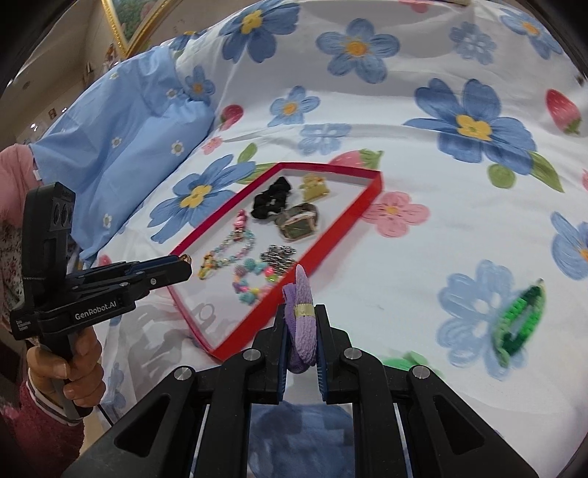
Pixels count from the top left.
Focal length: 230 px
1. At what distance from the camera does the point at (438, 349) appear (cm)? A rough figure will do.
14 cm.
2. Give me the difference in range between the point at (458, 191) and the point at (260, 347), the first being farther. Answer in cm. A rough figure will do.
14 cm more distance.
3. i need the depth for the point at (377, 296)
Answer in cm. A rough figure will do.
19 cm or so.
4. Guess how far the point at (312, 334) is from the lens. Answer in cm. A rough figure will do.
Roughly 10 cm from the viewpoint.
